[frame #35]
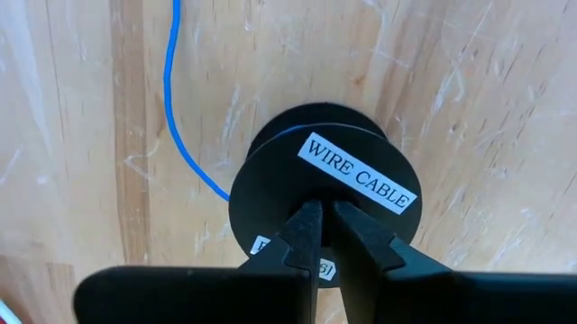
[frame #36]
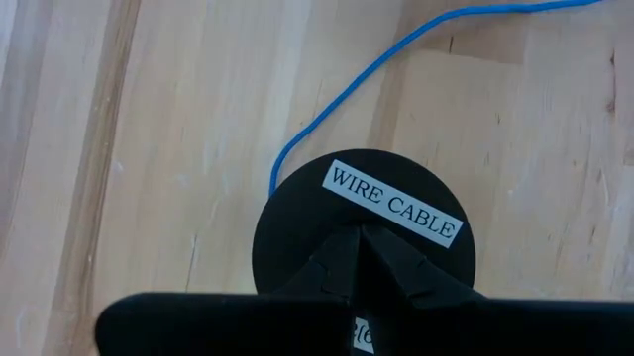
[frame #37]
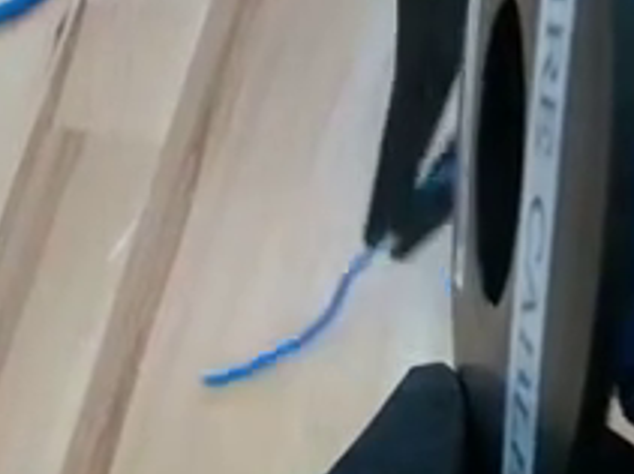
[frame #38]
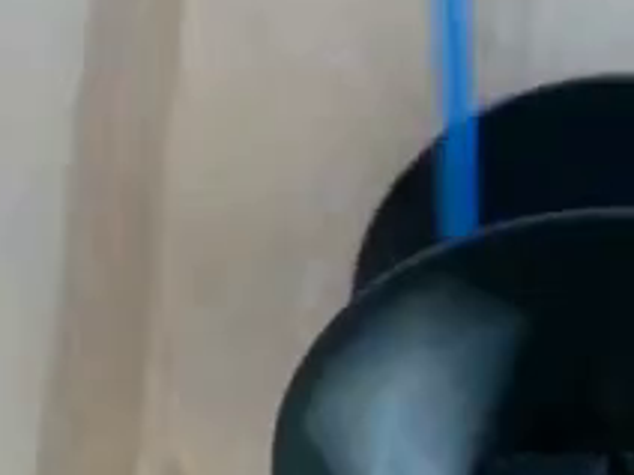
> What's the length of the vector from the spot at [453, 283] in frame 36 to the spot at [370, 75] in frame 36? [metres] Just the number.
0.093
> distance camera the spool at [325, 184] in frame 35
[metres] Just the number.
0.102
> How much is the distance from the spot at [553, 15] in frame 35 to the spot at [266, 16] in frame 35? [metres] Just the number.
0.105
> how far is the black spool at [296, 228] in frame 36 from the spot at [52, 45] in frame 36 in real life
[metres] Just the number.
0.141
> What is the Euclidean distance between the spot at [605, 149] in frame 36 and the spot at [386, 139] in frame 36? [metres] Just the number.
0.085
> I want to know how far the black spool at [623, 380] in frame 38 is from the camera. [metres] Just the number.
0.090
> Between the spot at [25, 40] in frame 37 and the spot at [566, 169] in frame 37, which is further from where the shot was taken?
spot at [25, 40] in frame 37
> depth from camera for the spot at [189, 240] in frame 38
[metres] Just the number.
0.120
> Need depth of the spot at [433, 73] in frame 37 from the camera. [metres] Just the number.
0.195
